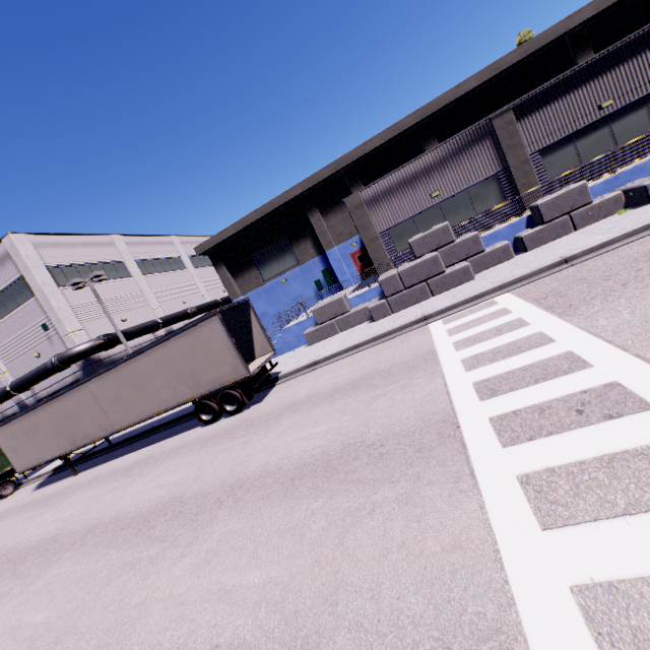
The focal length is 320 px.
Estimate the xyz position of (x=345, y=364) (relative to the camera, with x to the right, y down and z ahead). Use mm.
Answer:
(799, 1500, 12469)

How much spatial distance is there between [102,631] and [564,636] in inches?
246

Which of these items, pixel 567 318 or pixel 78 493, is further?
pixel 78 493

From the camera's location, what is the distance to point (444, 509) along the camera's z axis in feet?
13.6

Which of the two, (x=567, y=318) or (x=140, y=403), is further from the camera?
(x=140, y=403)

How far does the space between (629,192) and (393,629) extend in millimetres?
17654

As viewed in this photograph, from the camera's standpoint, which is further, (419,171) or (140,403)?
(419,171)

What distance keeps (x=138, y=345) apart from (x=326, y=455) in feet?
84.7

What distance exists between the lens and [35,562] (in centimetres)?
862

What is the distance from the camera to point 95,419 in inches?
581

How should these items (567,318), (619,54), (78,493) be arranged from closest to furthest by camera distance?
(567,318) → (78,493) → (619,54)

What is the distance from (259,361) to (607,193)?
1657 cm

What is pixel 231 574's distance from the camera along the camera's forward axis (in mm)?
4824

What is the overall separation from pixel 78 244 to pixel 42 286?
220 inches

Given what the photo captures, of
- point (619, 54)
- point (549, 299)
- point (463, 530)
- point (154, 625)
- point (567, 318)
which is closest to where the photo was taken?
point (463, 530)

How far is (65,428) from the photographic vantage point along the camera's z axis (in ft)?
50.3

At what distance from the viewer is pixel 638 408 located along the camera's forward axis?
4.20 meters

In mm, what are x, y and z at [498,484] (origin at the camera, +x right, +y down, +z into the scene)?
(2187, 2021, 4105)

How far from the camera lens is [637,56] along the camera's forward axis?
46.8 feet

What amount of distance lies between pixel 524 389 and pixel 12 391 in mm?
31705

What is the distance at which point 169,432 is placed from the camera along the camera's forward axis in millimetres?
15727

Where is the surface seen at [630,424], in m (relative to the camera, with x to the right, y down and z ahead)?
(3.79, 1.23, 4.04)

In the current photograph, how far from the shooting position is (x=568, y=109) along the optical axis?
15234 mm
